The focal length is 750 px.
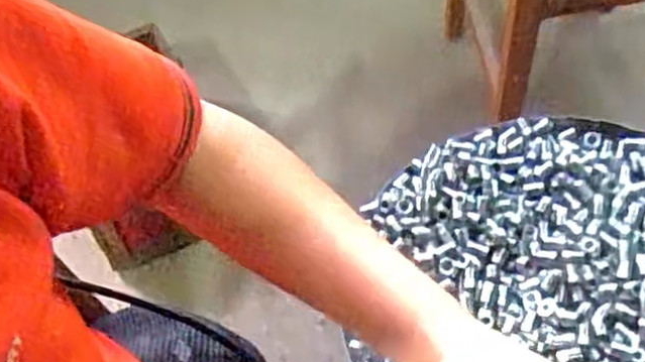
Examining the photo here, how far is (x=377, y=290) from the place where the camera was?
0.37m

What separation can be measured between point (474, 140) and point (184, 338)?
42.1cm

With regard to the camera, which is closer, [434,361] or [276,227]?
[434,361]

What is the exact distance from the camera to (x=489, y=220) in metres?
0.70

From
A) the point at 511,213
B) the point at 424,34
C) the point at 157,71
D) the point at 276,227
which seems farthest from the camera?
the point at 424,34

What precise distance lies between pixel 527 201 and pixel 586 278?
0.10 metres

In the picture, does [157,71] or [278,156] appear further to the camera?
[278,156]

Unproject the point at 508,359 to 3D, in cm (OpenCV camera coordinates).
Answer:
(8.7, 8.3, 34.2)

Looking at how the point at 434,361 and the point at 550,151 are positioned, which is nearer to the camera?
the point at 434,361

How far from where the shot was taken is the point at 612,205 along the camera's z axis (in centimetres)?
70.0

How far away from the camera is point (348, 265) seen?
14.83 inches

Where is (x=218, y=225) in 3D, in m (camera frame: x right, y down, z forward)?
(-0.056, 0.025, 0.413)

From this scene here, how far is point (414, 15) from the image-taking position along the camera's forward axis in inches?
60.21

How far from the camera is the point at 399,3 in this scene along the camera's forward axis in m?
1.53

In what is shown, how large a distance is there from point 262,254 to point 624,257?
1.318ft

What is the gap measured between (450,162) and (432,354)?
41.5cm

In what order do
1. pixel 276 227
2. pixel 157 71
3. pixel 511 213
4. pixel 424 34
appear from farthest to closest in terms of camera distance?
pixel 424 34
pixel 511 213
pixel 276 227
pixel 157 71

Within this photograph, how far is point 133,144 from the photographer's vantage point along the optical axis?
323 mm

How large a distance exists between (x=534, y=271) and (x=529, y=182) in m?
0.10

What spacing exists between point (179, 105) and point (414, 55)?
1.25 meters

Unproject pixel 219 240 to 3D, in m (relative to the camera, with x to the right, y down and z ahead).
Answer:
(-0.057, 0.033, 0.419)

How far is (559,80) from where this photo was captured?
1.61 meters

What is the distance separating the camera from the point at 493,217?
71.2 cm
